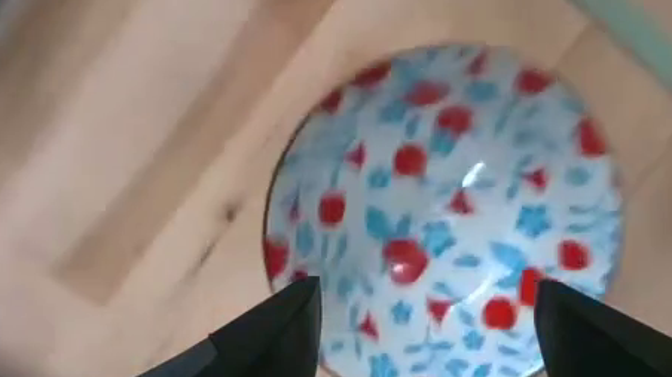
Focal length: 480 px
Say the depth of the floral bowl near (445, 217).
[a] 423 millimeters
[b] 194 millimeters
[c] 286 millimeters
b

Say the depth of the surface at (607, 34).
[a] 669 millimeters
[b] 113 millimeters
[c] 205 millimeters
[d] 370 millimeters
c

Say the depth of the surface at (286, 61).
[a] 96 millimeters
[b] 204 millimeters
b

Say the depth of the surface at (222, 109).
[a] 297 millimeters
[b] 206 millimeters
b

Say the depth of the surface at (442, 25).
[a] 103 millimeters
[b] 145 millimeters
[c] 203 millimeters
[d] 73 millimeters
c

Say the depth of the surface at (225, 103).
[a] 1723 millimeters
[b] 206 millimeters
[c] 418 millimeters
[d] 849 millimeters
b

